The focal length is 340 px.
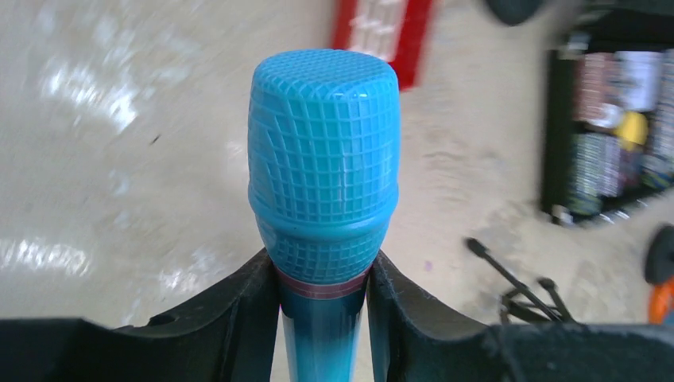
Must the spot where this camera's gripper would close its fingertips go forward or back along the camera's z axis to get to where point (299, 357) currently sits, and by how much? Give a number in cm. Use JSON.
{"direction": "back", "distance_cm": 1.8}

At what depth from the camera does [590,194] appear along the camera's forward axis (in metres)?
0.38

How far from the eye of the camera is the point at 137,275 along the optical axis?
217mm

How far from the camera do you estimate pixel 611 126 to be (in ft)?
1.27

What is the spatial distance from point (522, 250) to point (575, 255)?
12.4 cm

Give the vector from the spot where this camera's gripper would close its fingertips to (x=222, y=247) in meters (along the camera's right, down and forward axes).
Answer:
(-0.077, 0.013, 0.092)

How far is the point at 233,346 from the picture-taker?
0.08 m

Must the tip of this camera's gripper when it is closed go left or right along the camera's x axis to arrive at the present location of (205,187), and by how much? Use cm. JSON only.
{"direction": "left", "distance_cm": 8.4}

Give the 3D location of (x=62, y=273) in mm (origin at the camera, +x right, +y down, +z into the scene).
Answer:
(-165, 47, 198)

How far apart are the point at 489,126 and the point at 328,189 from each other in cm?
31.2

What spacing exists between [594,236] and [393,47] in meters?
0.43

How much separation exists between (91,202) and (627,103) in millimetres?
563

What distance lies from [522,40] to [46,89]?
401 millimetres

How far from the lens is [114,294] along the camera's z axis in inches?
8.37

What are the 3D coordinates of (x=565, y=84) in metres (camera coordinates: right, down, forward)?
(0.235, -0.115, 0.356)

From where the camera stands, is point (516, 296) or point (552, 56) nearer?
point (552, 56)

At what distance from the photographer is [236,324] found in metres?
0.08

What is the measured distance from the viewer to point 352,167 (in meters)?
0.08

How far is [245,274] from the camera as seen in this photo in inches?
4.10

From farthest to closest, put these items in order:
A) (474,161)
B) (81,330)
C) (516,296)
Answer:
(516,296) → (474,161) → (81,330)

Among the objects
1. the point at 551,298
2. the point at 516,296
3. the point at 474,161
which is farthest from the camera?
the point at 551,298

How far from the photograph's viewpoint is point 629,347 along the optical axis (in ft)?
0.11

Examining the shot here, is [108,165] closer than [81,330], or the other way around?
[81,330]

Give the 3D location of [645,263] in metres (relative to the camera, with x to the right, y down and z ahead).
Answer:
(0.517, 0.117, 0.575)

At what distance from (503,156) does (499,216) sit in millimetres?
66

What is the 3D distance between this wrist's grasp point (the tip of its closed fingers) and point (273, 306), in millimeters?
37

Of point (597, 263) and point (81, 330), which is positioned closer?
point (81, 330)
